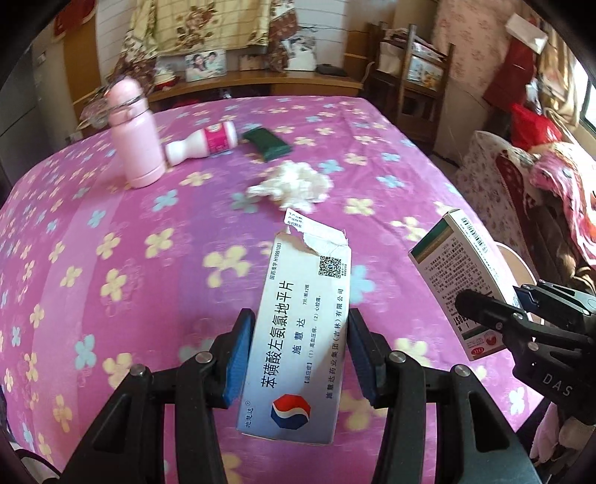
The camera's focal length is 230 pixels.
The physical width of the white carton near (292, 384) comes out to 4.3 cm.
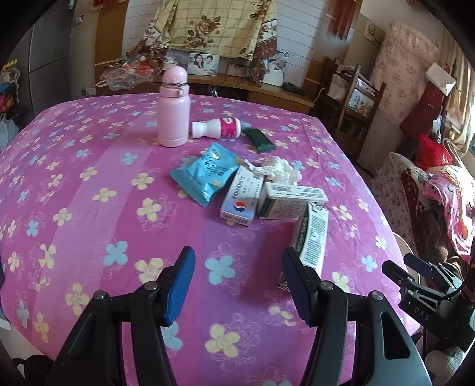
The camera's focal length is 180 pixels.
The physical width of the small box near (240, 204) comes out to 4.7 cm.
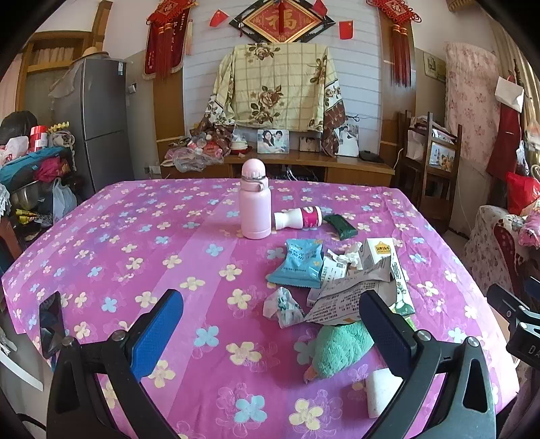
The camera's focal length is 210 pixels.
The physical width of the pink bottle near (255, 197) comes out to 6.4 cm.
